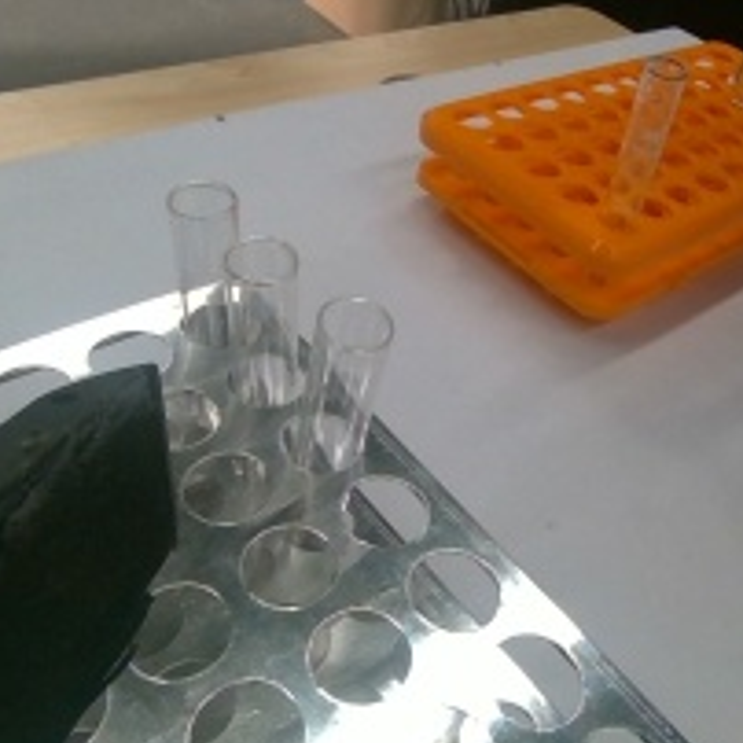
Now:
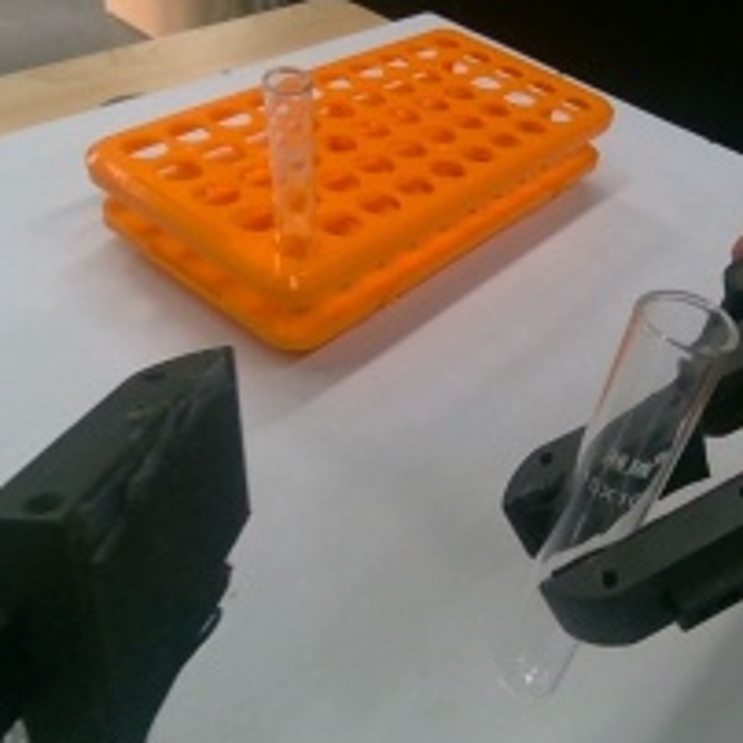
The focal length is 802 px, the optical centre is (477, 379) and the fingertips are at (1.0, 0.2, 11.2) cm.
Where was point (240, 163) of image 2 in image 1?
[555, 142]
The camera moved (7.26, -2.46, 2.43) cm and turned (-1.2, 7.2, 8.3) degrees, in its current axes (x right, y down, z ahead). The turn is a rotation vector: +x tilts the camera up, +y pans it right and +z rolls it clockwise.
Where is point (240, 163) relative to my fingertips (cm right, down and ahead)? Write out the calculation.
Match in image 1: (555, 142)
Lens distortion: small
Without the rotation = (555, 142) rotated by (1.2, -7.2, -8.3) degrees = (418, 123)
Shift in x = 418 - 240 = 178 px
Pixels from centre = 418 - 477 = -59 px
Depth = (focal length × move right - pixels from centre × move ahead) / shift = (802 × 7.26 - (-59) × 2.43) / 178 = (5822.52 - (-143.37)) / 178 = 5965.89 / 178 = 33.5 cm
Right of the camera = (x - centre x) × depth / focal length = (240 - 477) × 33.5 / 802 = -9.9 cm
Down from the camera = (y - centre y) × depth / focal length = (163 - 379) × 33.5 / 802 = -9.0 cm
Offset = (right, down, depth) - fingertips = (-9.9, -9.0, 33.5) - (1.0, 0.2, 11.2) = (-10.9, -9.2, 22.3) cm
Between the fingers? no
